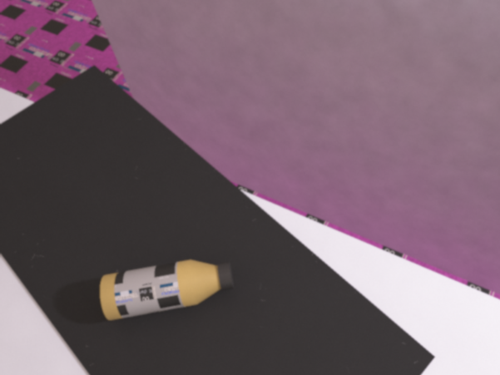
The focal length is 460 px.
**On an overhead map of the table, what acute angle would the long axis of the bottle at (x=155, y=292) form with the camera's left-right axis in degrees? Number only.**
9

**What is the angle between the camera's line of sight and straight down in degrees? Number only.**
33

